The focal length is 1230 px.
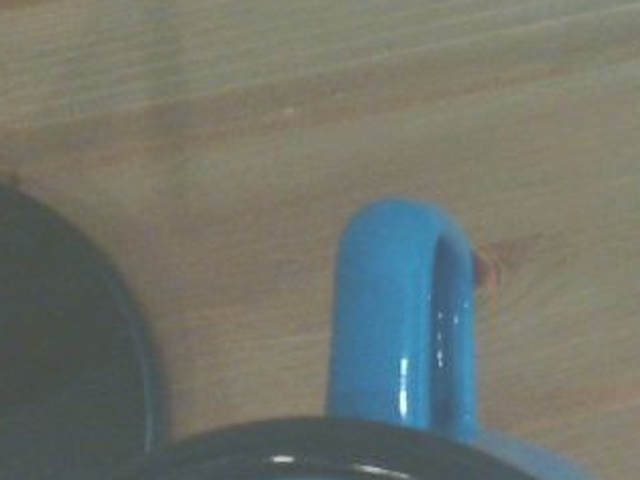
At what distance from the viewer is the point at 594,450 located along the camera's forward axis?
34.7 centimetres

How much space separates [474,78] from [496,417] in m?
0.10

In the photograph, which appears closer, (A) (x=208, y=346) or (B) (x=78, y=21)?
(A) (x=208, y=346)

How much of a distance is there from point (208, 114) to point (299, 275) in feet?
0.19

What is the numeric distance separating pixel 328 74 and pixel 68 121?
82 millimetres

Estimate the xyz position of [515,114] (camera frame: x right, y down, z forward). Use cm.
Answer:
(5.9, -3.8, 36.9)

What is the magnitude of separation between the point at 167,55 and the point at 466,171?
3.97 inches

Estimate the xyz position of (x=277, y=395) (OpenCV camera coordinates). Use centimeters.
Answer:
(-1.2, 4.5, 36.2)

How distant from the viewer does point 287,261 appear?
0.37 m

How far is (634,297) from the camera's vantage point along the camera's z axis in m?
0.35

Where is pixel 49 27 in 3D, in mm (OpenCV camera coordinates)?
(-84, -67, 396)

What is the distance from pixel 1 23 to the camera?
0.40m

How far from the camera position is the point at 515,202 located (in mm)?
364

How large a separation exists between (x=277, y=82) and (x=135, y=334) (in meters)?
0.09

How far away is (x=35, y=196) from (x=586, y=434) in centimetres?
18.0

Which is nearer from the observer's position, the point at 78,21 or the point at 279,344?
the point at 279,344

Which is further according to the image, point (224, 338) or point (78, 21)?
point (78, 21)

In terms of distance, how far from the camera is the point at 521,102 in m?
0.37

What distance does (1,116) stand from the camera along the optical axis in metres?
0.39

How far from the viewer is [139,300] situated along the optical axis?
374 mm

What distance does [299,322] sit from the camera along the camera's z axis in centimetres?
36.6
